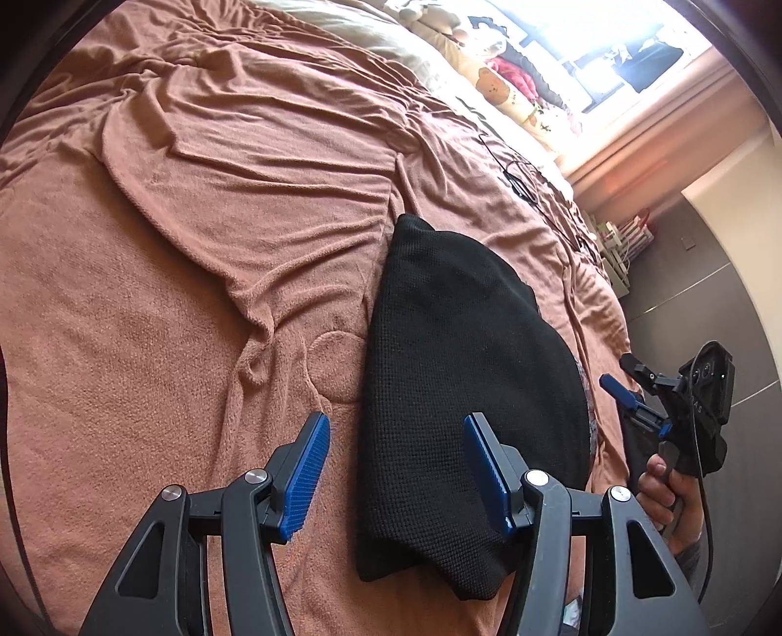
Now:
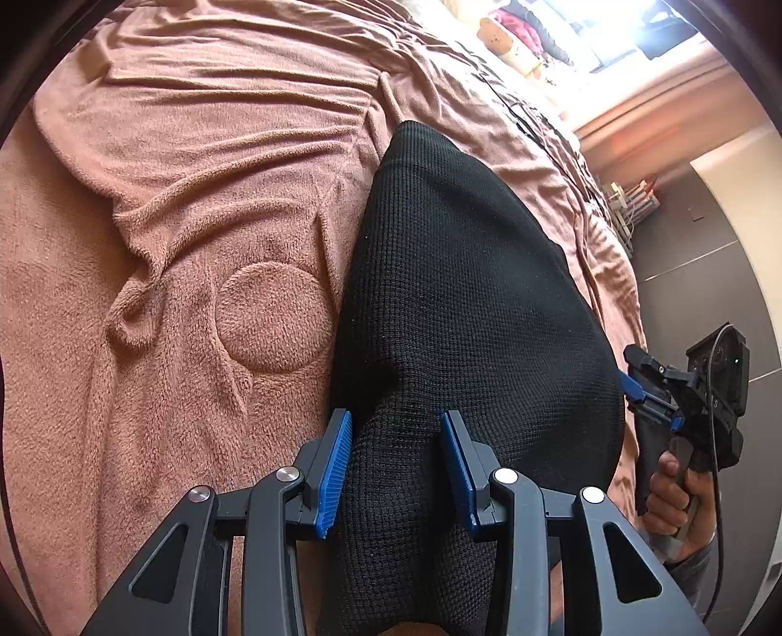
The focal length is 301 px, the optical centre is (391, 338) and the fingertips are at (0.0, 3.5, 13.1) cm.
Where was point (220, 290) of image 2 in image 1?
[309, 349]
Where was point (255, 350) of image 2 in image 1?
[334, 388]
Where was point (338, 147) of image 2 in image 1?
[372, 238]
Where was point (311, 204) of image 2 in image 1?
[359, 288]
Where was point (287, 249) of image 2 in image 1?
[347, 322]
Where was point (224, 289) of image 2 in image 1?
[311, 349]
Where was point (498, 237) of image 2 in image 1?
[488, 299]
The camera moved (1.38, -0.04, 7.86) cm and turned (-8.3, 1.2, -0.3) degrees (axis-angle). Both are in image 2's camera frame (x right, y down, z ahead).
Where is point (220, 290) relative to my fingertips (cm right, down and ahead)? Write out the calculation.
In image 1: (309, 349)
Lens distortion: too large to triangulate
Depth by eye ≈ 11.1 cm
Right of the camera ≈ -7.2 cm
Down from the camera ≈ -2.0 cm
Offset = (right, down, depth) - fingertips = (-7.2, -2.0, 11.1) - (0.0, 3.5, 13.1) = (-7.2, -5.5, -2.0) cm
Between the fingers? no
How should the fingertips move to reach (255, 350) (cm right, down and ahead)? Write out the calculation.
In image 1: (334, 388)
Lens distortion: too large to triangulate
Depth by eye ≈ 11.3 cm
Right of the camera ≈ -5.5 cm
Down from the camera ≈ 0.5 cm
Offset = (right, down, depth) - fingertips = (-5.5, 0.5, 11.3) - (0.0, 3.5, 13.1) = (-5.5, -3.0, -1.8) cm
Between the fingers? no
